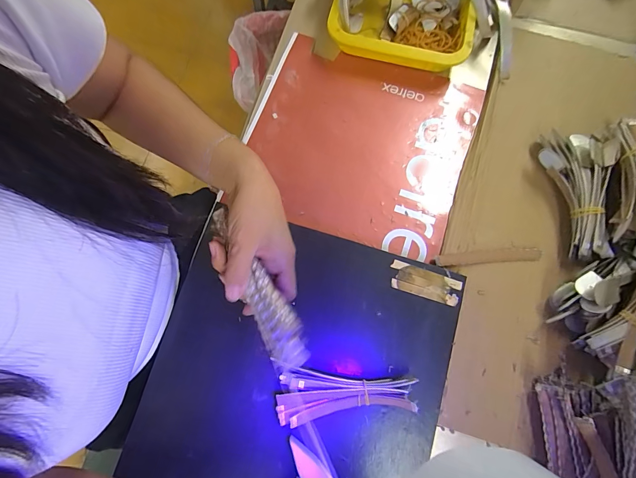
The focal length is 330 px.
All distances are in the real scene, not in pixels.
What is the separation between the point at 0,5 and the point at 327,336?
13.61 inches

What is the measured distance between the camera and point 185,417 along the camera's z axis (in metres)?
0.341

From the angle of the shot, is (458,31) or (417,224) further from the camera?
(458,31)

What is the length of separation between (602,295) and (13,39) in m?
0.523

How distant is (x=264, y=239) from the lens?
0.286 metres

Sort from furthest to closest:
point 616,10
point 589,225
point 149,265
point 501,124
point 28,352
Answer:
point 616,10 > point 501,124 > point 589,225 > point 149,265 > point 28,352

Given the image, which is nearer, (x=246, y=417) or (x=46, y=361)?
(x=46, y=361)

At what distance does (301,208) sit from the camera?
0.423 metres

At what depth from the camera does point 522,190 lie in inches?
17.23

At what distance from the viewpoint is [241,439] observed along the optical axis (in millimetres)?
335

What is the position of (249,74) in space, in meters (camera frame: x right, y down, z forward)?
(-0.190, -0.453, 0.909)

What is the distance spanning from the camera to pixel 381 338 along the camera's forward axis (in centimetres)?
36.3

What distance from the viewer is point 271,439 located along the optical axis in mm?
333

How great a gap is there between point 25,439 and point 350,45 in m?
0.502

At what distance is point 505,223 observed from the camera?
42.3 cm

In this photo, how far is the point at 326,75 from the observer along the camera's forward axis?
18.96 inches

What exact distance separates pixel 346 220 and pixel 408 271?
0.323 ft

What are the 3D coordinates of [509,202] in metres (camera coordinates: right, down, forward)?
(0.250, -0.048, 0.430)

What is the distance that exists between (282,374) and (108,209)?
232 millimetres

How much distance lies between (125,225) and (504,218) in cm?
42.3

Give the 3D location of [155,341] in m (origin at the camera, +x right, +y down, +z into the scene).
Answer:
(-0.182, 0.115, 0.369)

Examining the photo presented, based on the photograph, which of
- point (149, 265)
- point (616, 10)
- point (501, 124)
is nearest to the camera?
point (149, 265)
